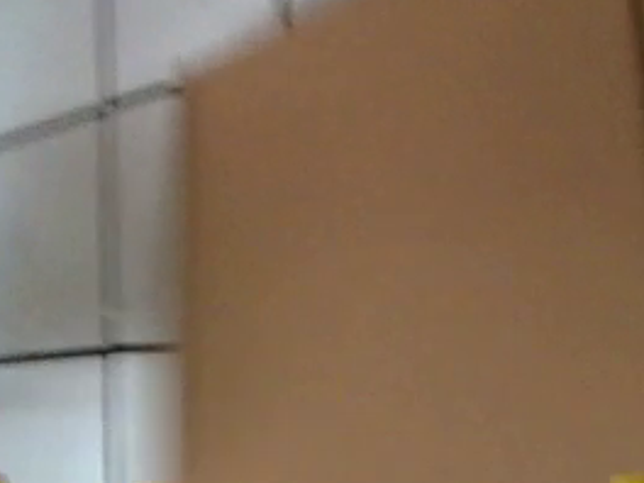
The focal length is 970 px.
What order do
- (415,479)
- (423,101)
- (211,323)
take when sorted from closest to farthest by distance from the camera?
(415,479) → (423,101) → (211,323)

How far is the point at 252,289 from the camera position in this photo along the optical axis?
25.5cm

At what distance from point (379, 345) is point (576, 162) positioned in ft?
0.20

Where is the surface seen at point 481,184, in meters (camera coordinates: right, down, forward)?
(0.036, -0.013, 0.214)

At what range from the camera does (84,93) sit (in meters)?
0.42

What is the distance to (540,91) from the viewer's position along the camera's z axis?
0.686 ft

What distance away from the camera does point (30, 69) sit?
1.452ft

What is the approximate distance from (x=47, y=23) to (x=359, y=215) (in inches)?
10.16

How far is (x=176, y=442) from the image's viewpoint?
10.52 inches

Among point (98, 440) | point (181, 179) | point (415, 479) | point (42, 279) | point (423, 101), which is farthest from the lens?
point (42, 279)

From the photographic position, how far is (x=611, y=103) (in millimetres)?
197

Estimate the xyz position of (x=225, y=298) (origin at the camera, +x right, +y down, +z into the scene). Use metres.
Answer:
(-0.025, 0.015, 0.261)

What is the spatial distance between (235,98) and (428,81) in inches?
2.65

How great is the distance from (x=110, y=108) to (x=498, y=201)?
0.772 ft

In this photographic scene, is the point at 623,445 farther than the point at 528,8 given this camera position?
No

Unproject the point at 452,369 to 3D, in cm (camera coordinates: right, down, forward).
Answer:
(2.8, 2.7, 20.8)

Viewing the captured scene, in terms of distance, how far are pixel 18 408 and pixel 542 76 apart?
305mm

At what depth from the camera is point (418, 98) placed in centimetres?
23.1

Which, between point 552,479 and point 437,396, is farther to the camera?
point 437,396

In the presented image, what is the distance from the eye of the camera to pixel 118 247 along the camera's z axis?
1.295ft

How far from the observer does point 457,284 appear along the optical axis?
0.695 feet
